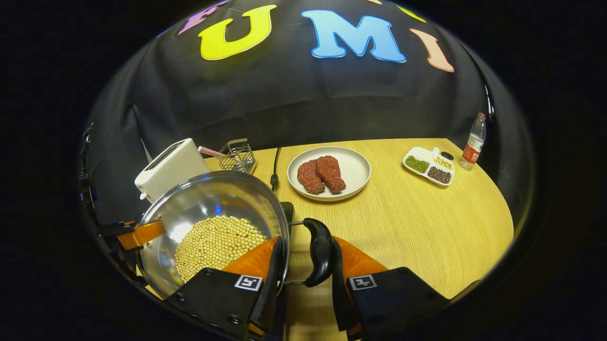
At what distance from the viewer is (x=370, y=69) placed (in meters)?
0.365

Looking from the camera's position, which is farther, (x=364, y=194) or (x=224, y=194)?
(x=364, y=194)

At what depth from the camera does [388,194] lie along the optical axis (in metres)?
0.299

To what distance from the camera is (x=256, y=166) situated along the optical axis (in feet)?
1.484

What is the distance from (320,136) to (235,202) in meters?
0.419

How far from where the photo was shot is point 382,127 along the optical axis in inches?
19.58

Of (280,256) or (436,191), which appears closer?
(280,256)

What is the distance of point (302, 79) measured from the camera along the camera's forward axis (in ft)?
1.342

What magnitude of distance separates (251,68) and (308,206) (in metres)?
0.519

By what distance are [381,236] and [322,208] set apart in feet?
0.444

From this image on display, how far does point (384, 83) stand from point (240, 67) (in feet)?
1.645

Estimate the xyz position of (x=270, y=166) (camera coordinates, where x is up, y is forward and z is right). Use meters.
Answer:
(0.025, 0.441, -0.104)

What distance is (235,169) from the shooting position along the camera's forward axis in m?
0.398

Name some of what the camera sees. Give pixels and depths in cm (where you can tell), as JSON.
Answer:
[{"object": "wooden table", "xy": [427, 223], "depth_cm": 21.2}, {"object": "pot", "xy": [208, 208], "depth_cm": 22.1}, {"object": "bottle", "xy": [474, 142]}, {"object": "cable", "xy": [275, 166]}]

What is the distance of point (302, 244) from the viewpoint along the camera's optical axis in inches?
9.35

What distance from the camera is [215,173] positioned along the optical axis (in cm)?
21.4

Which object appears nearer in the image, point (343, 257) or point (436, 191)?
point (343, 257)

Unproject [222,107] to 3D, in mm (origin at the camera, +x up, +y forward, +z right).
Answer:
(283, 459, -309)
